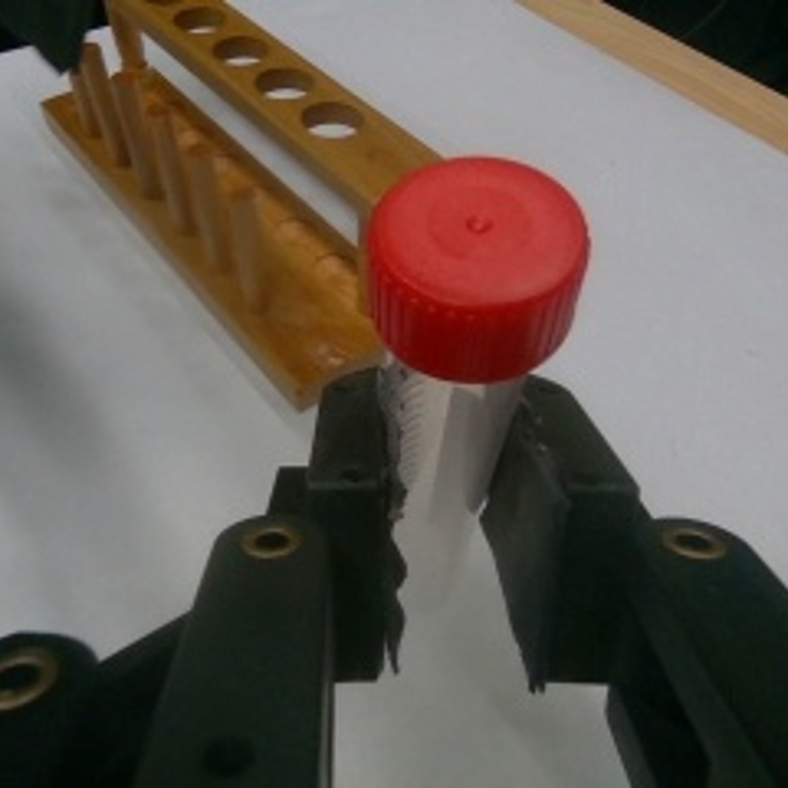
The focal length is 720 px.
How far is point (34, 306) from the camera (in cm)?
30.8
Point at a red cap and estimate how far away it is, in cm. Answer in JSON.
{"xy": [481, 234], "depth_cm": 5.5}
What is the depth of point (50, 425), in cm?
27.1
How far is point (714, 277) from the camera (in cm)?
33.8
